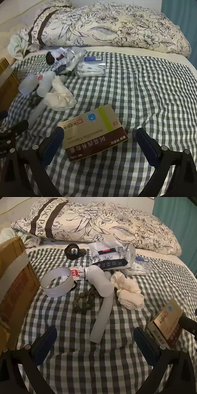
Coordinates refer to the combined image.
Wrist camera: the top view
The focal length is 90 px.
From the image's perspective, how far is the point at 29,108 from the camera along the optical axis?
217 mm

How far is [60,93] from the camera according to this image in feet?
0.645

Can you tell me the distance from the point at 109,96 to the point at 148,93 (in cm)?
10.3

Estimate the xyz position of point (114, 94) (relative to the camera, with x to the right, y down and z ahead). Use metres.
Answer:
(0.039, -0.010, 0.231)

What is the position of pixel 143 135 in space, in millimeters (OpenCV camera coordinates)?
(51, 41, 90)

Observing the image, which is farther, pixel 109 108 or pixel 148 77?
pixel 148 77

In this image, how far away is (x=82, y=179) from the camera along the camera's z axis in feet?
0.393

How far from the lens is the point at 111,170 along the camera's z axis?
5.17 inches

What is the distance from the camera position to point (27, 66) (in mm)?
374

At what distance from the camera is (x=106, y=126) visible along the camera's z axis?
0.149m

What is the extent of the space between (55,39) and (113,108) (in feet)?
1.469

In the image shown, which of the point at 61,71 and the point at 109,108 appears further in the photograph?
the point at 61,71

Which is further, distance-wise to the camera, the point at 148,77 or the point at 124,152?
the point at 148,77

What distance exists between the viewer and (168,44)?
13.36 inches

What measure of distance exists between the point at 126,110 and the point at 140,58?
25.3 centimetres

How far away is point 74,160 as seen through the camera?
12.1 centimetres

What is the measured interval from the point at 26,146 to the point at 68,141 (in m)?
0.133
